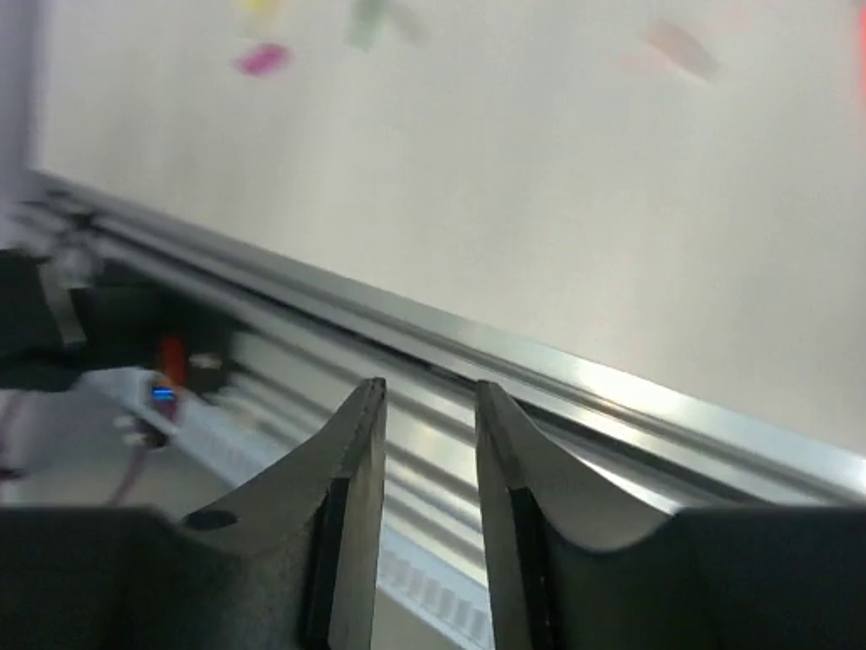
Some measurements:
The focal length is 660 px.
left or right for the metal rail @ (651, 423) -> right
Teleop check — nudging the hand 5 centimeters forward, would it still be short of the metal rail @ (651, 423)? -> yes
